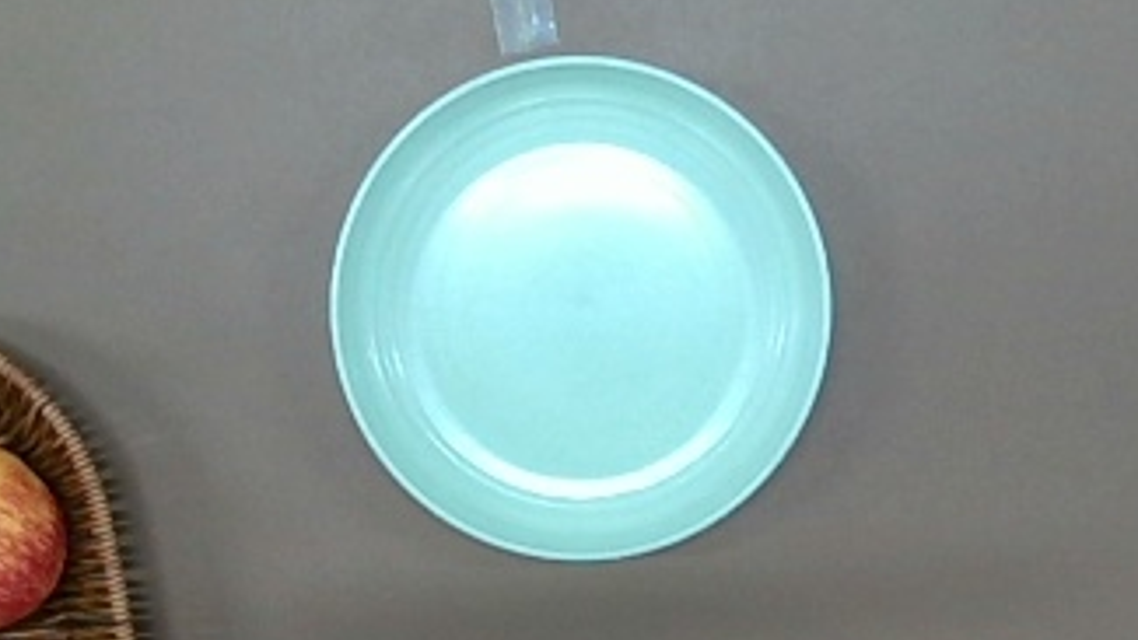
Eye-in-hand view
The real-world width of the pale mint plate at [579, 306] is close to 19.7 centimetres.
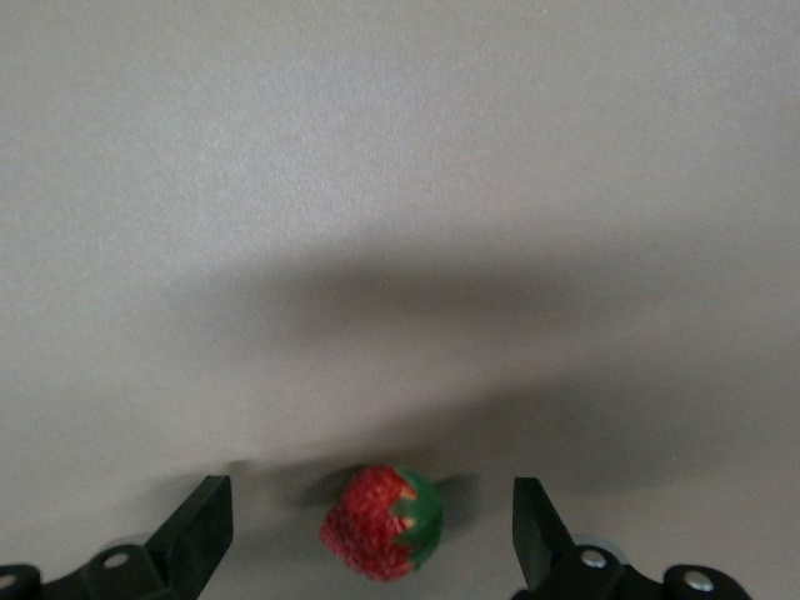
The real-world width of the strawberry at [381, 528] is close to 3.2 centimetres.
